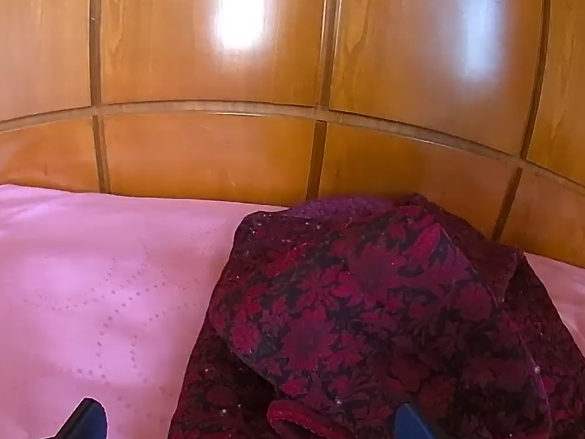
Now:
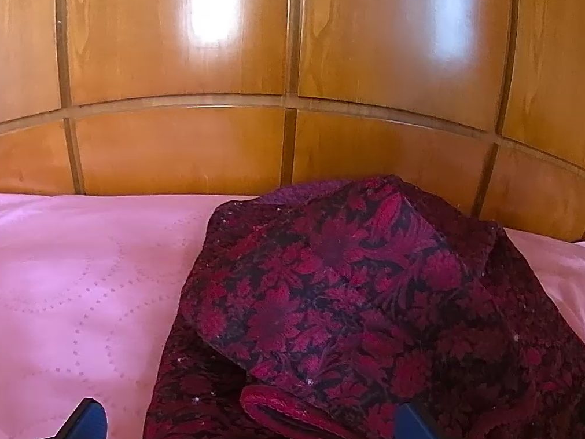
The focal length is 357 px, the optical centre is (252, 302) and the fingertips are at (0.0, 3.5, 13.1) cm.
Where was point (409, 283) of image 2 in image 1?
[441, 312]
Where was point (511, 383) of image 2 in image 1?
[529, 413]
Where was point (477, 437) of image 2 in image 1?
out of view
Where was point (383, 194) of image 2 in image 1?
[423, 224]
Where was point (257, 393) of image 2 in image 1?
[284, 409]
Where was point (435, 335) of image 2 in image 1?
[461, 363]
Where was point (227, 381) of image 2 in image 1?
[252, 394]
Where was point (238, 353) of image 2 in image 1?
[269, 369]
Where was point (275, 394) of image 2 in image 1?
[302, 411]
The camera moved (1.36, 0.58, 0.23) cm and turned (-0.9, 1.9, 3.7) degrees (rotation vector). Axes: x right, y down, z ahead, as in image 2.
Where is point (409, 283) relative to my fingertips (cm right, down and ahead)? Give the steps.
Same point in image 1: (441, 312)
Lens distortion: too large to triangulate
Estimated depth ≈ 17.1 cm
Right of the camera ≈ 8.1 cm
Down from the camera ≈ -1.0 cm
Offset = (right, down, depth) − fingertips = (8.1, -1.0, 17.1) − (0.0, 3.5, 13.1) = (8.1, -4.5, 4.0) cm
Between the fingers? no
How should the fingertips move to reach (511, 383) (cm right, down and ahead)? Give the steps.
Same point in image 1: (529, 413)
Lens distortion: too large to triangulate
Estimated depth ≈ 14.8 cm
Right of the camera ≈ 13.7 cm
Down from the camera ≈ 4.3 cm
Offset = (right, down, depth) − fingertips = (13.7, 4.3, 14.8) − (0.0, 3.5, 13.1) = (13.7, 0.8, 1.7) cm
Between the fingers? no
